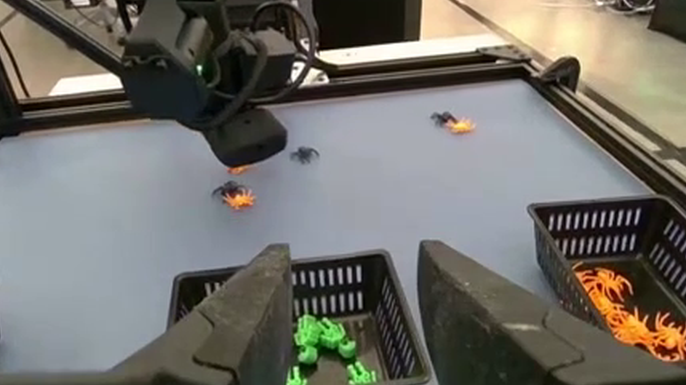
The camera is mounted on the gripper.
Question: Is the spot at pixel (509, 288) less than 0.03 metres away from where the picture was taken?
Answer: no

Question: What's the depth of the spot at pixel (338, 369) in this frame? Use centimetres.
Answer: 35.8 centimetres

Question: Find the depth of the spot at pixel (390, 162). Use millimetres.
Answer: 580 millimetres

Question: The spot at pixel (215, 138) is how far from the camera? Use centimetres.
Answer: 44.1 centimetres

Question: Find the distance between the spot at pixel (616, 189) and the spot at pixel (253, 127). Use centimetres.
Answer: 35.7 centimetres

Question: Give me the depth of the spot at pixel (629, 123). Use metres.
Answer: 2.313 metres

